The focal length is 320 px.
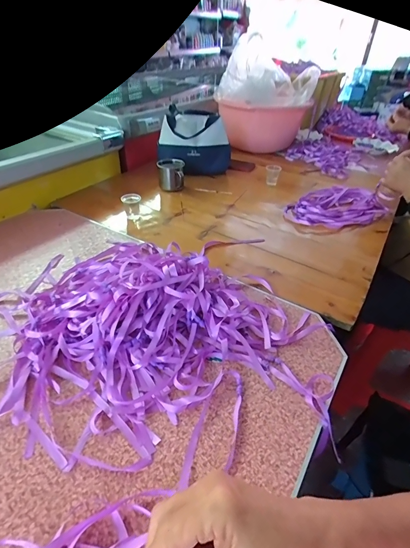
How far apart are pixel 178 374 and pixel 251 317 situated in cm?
16.2

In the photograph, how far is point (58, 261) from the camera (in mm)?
678

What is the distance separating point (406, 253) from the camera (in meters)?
0.87

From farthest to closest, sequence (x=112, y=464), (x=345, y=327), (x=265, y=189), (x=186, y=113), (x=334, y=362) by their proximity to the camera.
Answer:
(x=265, y=189)
(x=186, y=113)
(x=345, y=327)
(x=334, y=362)
(x=112, y=464)

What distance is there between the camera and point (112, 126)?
3.454 ft

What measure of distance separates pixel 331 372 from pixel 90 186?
33.70 inches

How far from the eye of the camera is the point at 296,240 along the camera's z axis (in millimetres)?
778

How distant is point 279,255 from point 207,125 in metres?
0.58

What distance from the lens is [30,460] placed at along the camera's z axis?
373mm

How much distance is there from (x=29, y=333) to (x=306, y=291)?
0.50 metres

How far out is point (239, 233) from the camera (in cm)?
80.5

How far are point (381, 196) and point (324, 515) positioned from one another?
103.0cm

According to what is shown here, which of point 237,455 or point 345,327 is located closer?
point 237,455

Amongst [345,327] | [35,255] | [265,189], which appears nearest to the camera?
[345,327]

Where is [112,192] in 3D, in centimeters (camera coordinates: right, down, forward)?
(-32.6, -28.9, 111.6)

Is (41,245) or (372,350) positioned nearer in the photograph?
(41,245)

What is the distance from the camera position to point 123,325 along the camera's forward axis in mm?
470

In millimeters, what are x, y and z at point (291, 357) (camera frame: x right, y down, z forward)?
(138, 132, 503)

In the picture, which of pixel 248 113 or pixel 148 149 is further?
pixel 148 149

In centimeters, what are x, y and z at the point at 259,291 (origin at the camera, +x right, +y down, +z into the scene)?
(11.0, 3.4, 63.0)

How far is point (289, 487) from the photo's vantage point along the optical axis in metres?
0.36

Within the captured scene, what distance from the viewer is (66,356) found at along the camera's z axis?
46.9 centimetres

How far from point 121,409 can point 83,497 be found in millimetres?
101
